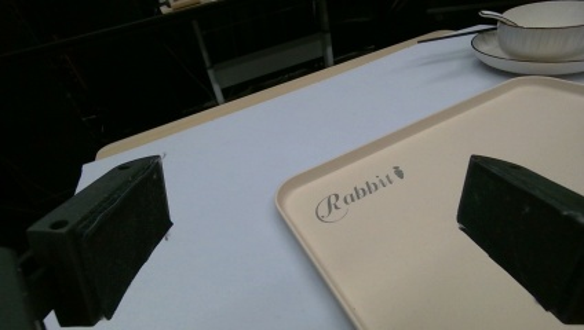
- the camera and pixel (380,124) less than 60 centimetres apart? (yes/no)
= yes
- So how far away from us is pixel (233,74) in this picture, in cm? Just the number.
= 169.1
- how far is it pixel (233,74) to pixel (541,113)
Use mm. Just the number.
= 1556
